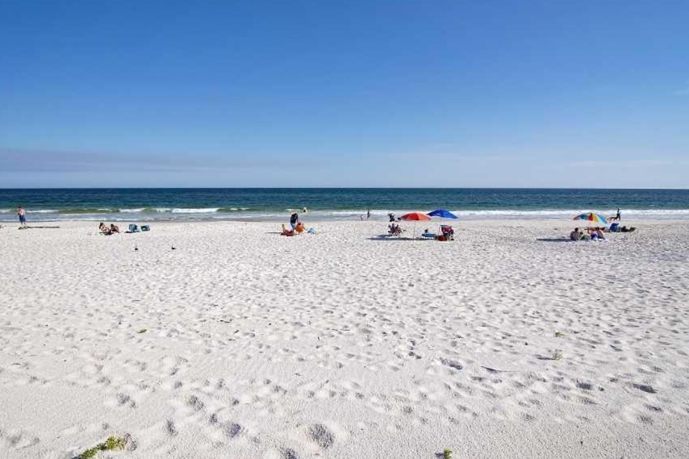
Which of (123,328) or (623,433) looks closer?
(623,433)

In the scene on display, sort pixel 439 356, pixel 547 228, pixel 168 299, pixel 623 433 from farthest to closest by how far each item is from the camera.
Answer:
pixel 547 228, pixel 168 299, pixel 439 356, pixel 623 433

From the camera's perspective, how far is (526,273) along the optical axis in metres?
11.3

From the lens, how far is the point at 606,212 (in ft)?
146

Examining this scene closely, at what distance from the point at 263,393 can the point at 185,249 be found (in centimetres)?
1297

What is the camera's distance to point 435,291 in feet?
30.0

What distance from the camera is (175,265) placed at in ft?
40.7

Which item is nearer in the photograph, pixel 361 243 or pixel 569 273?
pixel 569 273

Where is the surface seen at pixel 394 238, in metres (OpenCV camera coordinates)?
(2.47, 0.47, 20.03)

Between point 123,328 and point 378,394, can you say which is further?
point 123,328

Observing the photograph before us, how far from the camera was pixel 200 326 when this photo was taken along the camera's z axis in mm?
6685

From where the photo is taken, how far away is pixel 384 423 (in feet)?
12.4

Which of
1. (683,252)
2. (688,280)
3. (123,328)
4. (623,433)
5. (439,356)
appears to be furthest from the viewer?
(683,252)

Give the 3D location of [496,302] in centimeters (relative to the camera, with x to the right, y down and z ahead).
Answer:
(309, 150, 814)

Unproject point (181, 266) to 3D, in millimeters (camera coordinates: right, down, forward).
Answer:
(-5078, 1165, 12300)

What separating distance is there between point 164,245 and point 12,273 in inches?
253

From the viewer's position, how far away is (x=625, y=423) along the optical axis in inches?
150

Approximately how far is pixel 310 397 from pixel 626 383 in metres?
3.66

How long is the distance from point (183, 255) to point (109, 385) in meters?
10.6

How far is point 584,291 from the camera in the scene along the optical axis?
916 centimetres

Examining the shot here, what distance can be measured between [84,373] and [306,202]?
185ft

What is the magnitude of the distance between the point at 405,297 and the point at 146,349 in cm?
515

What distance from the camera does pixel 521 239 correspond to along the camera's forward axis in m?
19.8
